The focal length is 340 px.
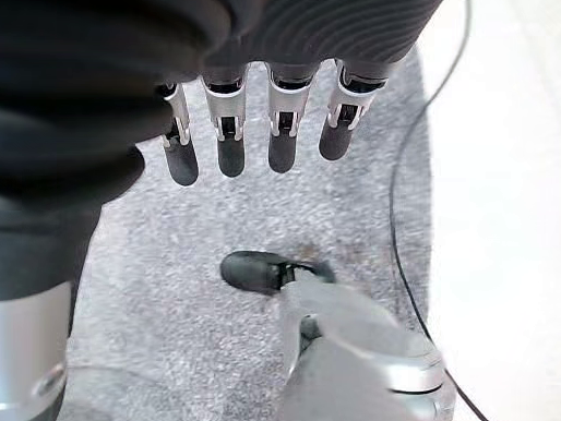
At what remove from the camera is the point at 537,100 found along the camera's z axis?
69.5 cm

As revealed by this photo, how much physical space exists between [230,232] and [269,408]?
12.14 inches

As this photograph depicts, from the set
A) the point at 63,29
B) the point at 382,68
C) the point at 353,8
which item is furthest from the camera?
the point at 382,68

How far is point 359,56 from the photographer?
105 millimetres

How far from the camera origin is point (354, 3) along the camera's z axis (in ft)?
0.270

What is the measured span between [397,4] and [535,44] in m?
0.804

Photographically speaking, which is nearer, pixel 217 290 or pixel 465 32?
pixel 217 290

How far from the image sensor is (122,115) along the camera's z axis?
55mm

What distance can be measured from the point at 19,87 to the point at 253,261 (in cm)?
54.2

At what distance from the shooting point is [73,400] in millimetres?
555

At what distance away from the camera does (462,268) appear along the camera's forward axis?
0.630 metres

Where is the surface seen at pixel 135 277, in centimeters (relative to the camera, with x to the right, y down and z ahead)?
(-25.8, 12.0, 58.7)

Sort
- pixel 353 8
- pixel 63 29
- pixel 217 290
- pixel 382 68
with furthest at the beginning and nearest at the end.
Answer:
1. pixel 217 290
2. pixel 382 68
3. pixel 353 8
4. pixel 63 29

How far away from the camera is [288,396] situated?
0.181 m

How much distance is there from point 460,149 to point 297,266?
36.5cm

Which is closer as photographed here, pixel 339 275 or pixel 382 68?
pixel 382 68

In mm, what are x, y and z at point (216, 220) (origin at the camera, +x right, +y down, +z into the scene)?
(-113, 19, 603)

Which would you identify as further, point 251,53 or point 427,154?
point 427,154

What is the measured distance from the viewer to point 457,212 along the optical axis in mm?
644

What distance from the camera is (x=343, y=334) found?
243 mm

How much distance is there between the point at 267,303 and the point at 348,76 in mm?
505

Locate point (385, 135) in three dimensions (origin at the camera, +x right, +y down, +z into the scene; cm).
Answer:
(18.1, -12.7, 63.7)

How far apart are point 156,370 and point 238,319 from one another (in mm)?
169
